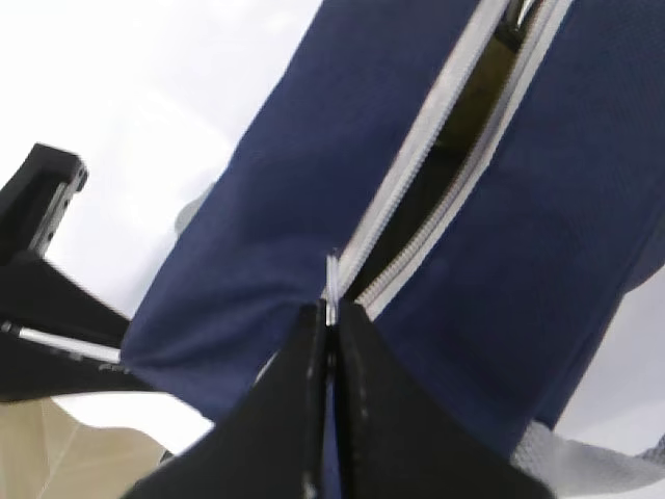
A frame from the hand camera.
Q: Tell me if the spot at <365, 452> is farther away than the spot at <288, 375>.
A: Nope.
Q: How far is the spot at <17, 195> from me, looking through this camera, in centimeters?
A: 20.9
Q: Can you tell if the spot at <221, 108> is closer to the camera than the spot at <372, 348>?
A: Nope.
Q: Between the spot at <138, 237> and the spot at <206, 456>, what's closest to the camera?
A: spot at <206, 456>
Q: What's the 3D distance the spot at <17, 195> to the spot at <138, 237>, in centimeters?
A: 21.2
Q: distance the spot at <365, 452> and the spot at <372, 348>
In centimeters, please.
A: 3.0
